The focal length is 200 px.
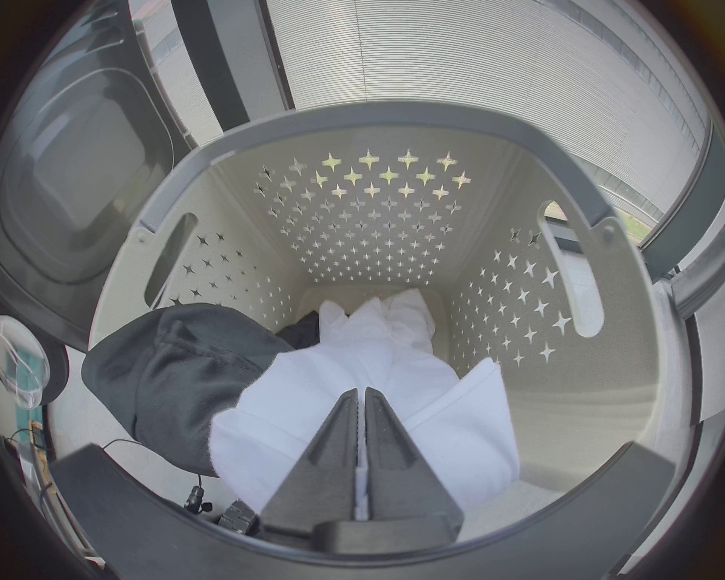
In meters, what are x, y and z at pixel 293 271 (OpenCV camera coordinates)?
(-0.151, -0.043, 0.412)

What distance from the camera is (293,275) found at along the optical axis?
41.9cm

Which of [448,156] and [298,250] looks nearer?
[448,156]

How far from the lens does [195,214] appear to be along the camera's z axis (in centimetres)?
18.2

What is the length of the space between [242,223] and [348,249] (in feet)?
0.602

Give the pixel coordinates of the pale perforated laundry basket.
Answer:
[377, 116]

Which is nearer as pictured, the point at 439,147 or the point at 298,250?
the point at 439,147

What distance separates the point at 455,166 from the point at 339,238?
8.17 inches

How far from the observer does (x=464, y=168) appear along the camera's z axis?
0.642ft

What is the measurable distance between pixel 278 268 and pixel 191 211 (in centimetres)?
21.4

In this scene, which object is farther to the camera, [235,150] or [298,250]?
[298,250]

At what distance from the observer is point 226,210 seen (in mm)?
234

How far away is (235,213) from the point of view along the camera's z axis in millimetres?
252

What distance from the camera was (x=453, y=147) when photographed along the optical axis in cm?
17.7

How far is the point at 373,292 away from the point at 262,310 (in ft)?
0.770

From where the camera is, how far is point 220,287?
0.241 m

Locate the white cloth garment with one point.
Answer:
[341, 354]

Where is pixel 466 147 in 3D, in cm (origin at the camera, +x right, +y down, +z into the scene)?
(11.5, -15.9, 17.2)

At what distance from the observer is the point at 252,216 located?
0.283m
